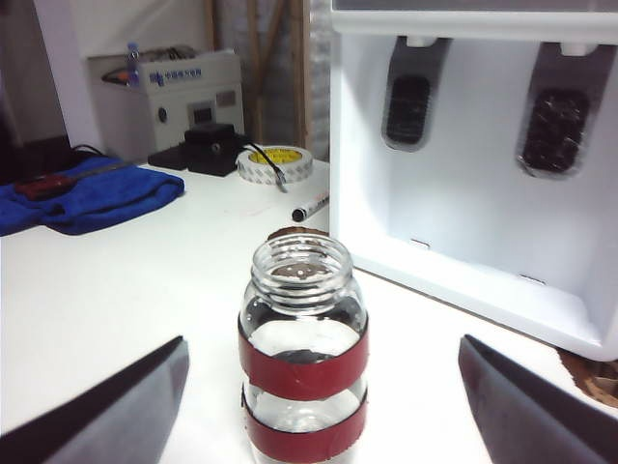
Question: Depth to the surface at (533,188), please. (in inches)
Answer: ~13.1 inches

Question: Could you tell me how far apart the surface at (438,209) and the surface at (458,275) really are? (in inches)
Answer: ~2.4 inches

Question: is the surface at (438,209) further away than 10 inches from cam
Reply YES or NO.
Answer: YES

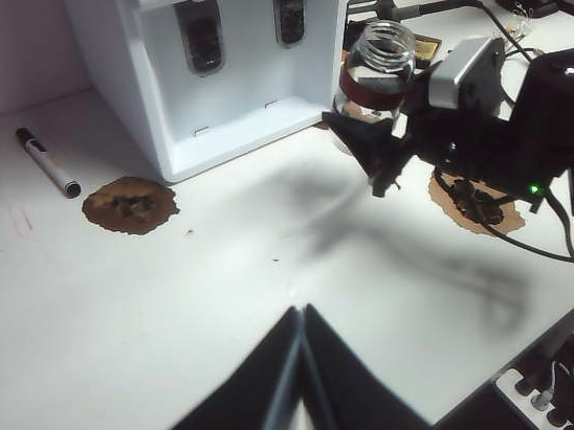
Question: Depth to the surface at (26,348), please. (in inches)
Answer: ~16.9 inches

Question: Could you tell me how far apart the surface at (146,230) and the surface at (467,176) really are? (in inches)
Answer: ~13.0 inches

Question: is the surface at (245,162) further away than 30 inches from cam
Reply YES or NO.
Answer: NO

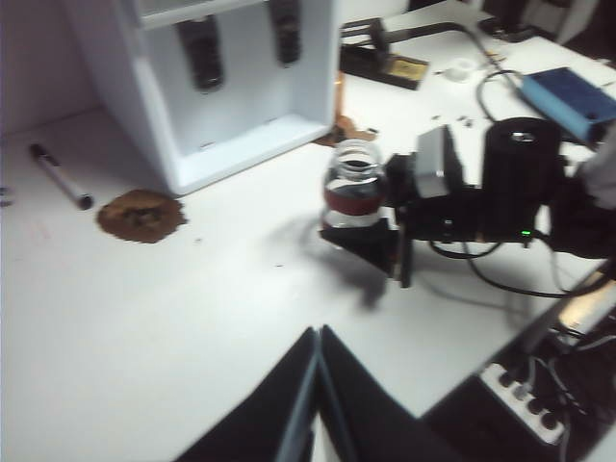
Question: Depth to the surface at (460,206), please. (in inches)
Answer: ~15.3 inches

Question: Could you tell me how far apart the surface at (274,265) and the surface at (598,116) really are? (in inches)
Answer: ~20.3 inches

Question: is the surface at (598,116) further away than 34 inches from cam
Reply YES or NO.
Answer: NO

